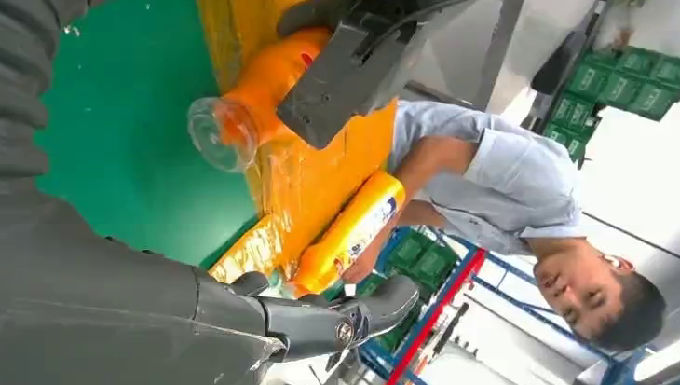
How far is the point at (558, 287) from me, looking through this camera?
Roughly 83.1 cm
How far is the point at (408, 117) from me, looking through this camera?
Roughly 95.8 cm
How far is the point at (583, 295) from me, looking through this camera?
Roughly 79.7 cm
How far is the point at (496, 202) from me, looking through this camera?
Roughly 88.3 cm
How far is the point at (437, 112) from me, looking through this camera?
Roughly 93.4 cm
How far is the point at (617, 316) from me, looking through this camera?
Roughly 76.7 cm
